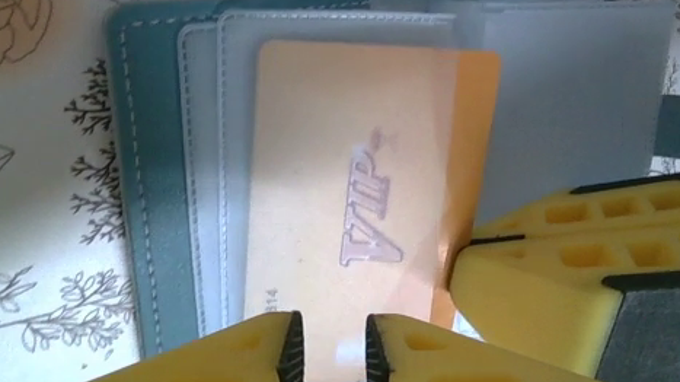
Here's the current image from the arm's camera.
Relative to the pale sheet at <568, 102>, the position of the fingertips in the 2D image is lower.
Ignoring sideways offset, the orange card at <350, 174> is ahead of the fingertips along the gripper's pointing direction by 3.9 cm.
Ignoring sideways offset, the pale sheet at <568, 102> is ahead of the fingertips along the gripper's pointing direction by 7.8 cm.
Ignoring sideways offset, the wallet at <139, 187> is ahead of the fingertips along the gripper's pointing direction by 2.6 cm.
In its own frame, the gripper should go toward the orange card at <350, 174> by 0.4 cm to the right and 0.9 cm up.
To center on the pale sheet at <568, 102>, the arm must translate right.
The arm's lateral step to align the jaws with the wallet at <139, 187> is 3.9 cm to the left.
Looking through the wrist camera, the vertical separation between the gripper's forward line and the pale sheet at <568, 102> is 0.9 cm up.
